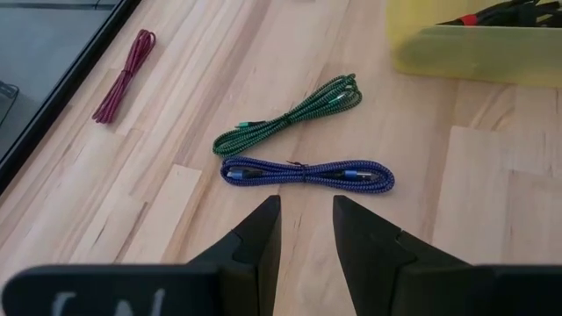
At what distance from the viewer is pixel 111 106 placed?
390mm

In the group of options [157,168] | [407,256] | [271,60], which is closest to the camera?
[407,256]

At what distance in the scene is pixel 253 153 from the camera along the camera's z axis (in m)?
0.306

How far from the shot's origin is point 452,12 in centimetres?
31.2

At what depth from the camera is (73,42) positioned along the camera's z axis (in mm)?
2371

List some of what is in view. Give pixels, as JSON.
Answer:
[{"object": "green cable", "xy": [290, 118]}, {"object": "blue cable", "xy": [307, 174]}]

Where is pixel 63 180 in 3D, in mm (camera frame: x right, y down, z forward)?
(-290, 26, 372)

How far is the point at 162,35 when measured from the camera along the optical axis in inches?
17.81

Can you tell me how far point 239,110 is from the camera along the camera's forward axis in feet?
1.113

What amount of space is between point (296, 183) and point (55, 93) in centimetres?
41.4

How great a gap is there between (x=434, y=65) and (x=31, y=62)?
321.2 cm

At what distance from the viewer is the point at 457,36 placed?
23.4 cm

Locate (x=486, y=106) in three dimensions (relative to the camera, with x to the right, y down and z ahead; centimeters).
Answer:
(18.7, -5.0, 26.0)

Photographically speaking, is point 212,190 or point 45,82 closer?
point 212,190

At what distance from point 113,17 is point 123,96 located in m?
0.183

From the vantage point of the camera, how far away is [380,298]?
0.218ft

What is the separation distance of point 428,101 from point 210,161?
235 millimetres

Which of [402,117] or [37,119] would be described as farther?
[37,119]
